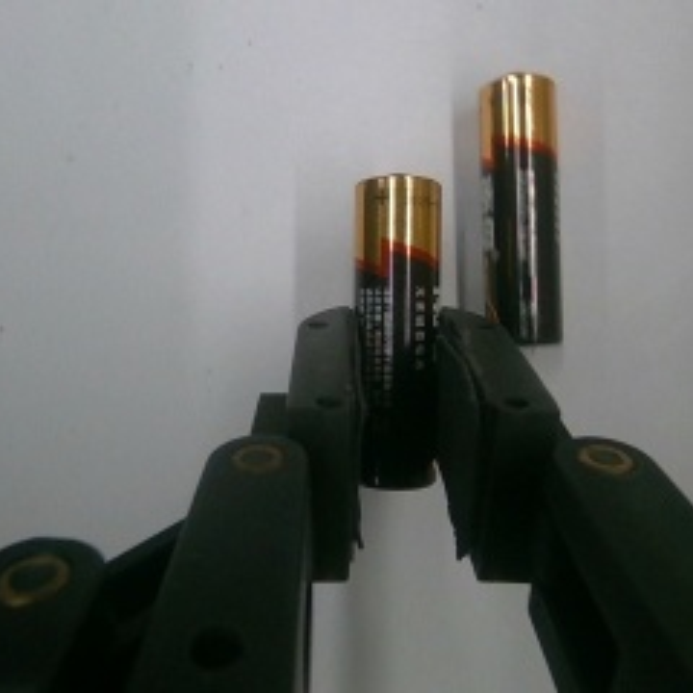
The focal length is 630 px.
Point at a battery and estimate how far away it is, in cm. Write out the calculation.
Pixel: (394, 197)
Edge pixels: (398, 174), (398, 486)
Span in pixels = 486 − 174 = 312 px
Actual span ≈ 4.9 cm
Depth = focal length × actual span / span in pixels = 630 × 4.9 / 312 = 9.9 cm
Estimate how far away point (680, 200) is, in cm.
12.7
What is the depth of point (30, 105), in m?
0.128
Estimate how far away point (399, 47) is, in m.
0.126
